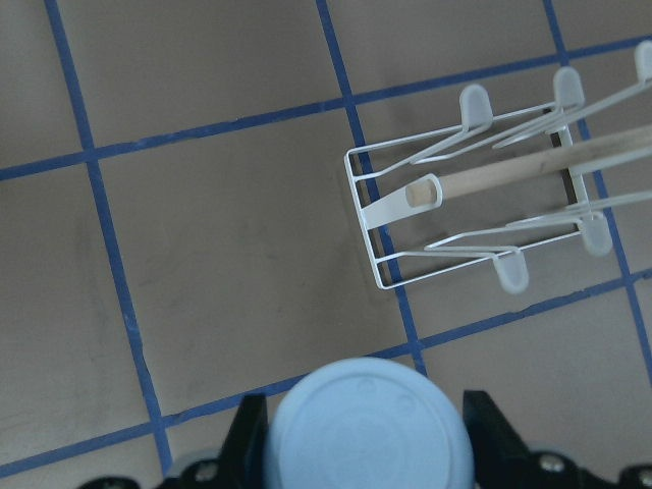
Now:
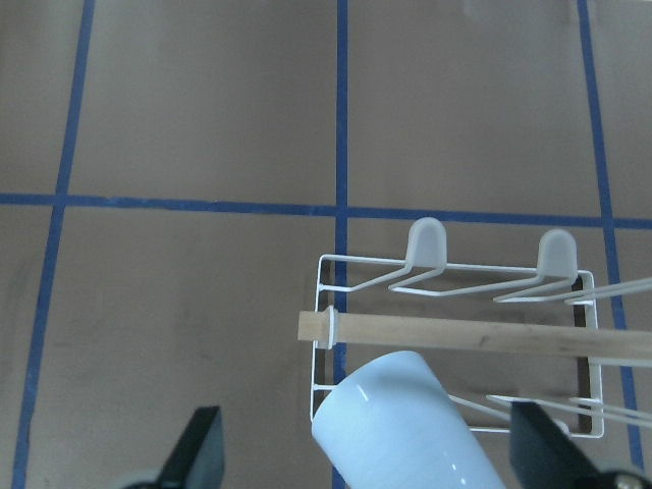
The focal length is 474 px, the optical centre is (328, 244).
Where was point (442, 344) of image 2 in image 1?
[514, 174]
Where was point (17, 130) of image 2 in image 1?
[15, 98]
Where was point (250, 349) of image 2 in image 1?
[309, 241]
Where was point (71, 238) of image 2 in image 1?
[115, 188]
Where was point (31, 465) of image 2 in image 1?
[158, 386]
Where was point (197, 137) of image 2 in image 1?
[197, 62]
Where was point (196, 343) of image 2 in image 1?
[262, 249]
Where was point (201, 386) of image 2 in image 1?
[278, 282]
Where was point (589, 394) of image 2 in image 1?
[576, 200]
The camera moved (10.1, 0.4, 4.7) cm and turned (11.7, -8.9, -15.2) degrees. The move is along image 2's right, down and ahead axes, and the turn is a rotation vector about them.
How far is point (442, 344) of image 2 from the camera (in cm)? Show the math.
Match in image 1: (514, 174)
Lens distortion: small
Without the rotation = (514, 174) rotated by (-11.7, 8.9, 15.2) degrees = (605, 334)
Shift in x = 605 - 442 = 163 px
Pixels from centre = 605 - 328 = 277 px
Depth = (focal length · move right - pixels from centre · move ahead) / shift = (474 · 10.1 - 277 · 4.7) / 163 = (4787.4 - 1301.9) / 163 = 3485.5 / 163 = 21.4 cm
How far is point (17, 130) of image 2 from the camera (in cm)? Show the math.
Match in image 1: (15, 98)
Lens distortion: small
Without the rotation = (15, 98) rotated by (-11.7, 8.9, 15.2) degrees = (154, 148)
Shift in x = 154 - 17 = 137 px
Pixels from centre = 154 - 328 = -174 px
Depth = (focal length · move right - pixels from centre · move ahead) / shift = (474 · 10.1 - (-174) · 4.7) / 137 = (4787.4 - (-817.8)) / 137 = 5605.2 / 137 = 40.9 cm
